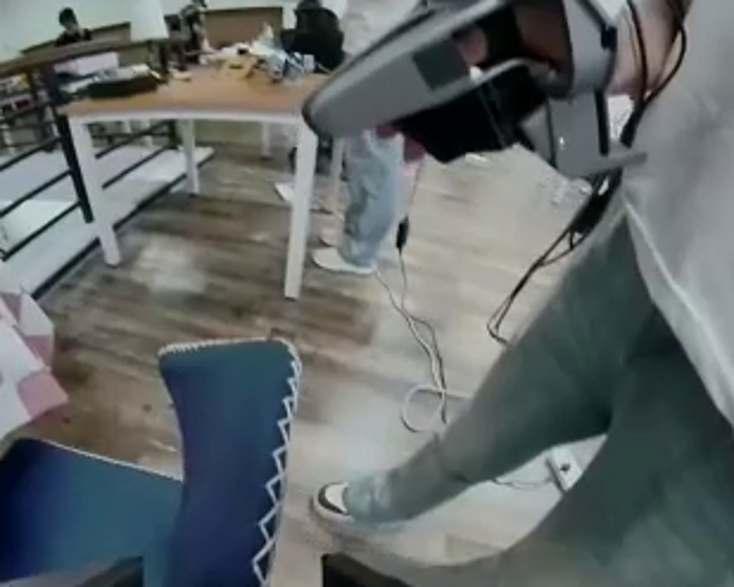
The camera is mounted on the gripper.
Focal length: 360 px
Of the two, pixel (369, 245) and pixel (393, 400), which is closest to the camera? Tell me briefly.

Pixel (393, 400), I think.

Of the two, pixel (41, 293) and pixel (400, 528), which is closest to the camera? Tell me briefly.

Pixel (400, 528), I think.

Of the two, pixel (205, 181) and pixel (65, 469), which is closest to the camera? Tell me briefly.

Pixel (65, 469), I think.

